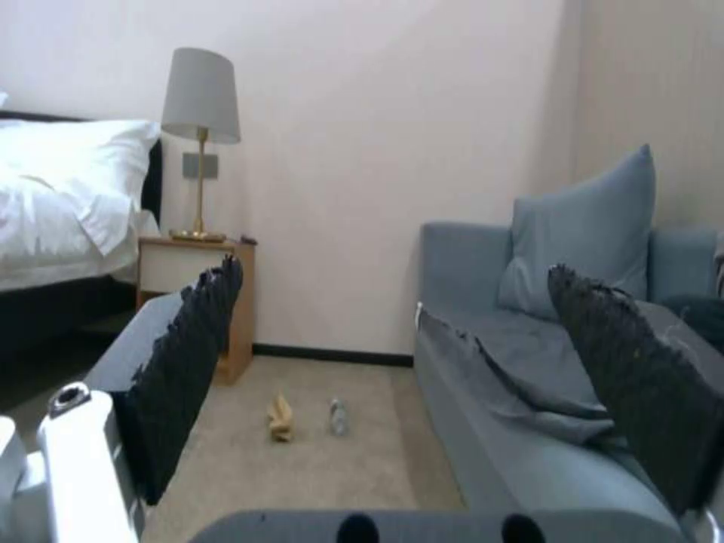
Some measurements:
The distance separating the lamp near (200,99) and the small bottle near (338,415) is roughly 1.08m.
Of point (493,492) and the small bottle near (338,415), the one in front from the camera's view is point (493,492).
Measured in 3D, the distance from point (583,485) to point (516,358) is 0.39m.
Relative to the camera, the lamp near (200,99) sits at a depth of 1.47m.
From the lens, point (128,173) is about 1.63m away.
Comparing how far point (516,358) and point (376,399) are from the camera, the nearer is point (516,358).
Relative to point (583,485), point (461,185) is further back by 1.43m.
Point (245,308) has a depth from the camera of 1.71m.
